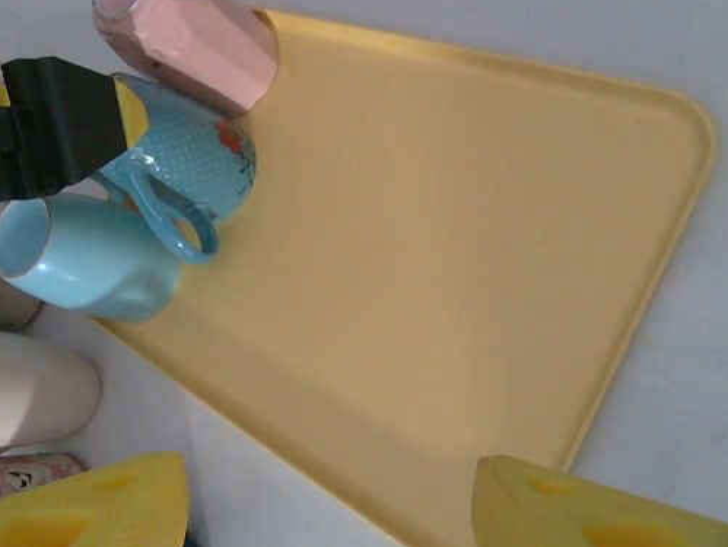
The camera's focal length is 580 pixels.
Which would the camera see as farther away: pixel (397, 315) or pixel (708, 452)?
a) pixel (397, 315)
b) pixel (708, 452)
a) pixel (397, 315)

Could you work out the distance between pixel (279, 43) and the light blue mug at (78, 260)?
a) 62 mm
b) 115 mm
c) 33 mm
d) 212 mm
d) 212 mm

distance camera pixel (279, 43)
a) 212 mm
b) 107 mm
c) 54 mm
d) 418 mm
d) 418 mm

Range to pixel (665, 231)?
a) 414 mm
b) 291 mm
b) 291 mm

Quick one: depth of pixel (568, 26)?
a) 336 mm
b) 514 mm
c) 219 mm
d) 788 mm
a) 336 mm

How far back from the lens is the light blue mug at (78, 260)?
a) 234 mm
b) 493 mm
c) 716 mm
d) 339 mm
d) 339 mm

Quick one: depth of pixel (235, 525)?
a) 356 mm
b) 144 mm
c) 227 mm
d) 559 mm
a) 356 mm

